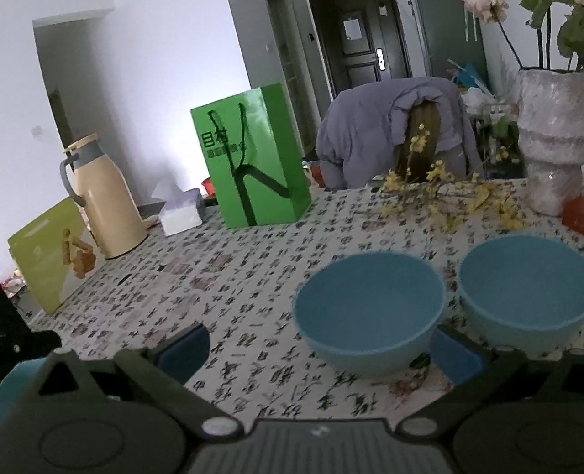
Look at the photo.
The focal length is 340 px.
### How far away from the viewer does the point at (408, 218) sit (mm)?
Depth: 588 mm.

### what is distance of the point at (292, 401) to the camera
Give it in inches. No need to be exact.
Maybe 13 in.

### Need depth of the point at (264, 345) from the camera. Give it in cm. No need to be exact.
Somewhere near 41 cm.

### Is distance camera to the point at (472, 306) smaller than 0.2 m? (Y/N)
N

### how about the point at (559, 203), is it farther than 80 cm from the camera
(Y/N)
N

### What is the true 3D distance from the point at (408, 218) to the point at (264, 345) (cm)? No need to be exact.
Approximately 35 cm.

